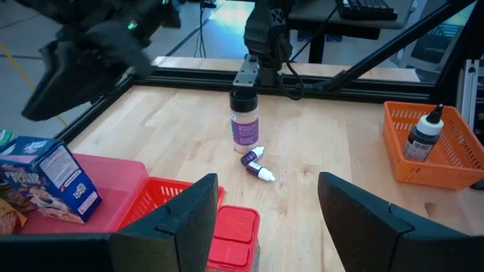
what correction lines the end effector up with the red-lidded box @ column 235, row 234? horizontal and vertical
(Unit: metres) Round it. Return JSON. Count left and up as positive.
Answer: {"left_m": 0.02, "up_m": -0.12}
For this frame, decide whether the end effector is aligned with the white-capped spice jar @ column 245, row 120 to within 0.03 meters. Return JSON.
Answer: {"value": false}
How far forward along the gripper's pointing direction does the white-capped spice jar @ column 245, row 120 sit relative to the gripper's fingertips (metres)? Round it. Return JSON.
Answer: {"value_m": 0.28}
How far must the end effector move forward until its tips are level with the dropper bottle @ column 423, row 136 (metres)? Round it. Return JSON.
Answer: {"value_m": 0.22}
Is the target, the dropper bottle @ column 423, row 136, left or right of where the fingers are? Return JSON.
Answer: {"value": "right"}
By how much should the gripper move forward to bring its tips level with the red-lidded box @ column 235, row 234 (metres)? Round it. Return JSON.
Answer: {"value_m": 0.10}
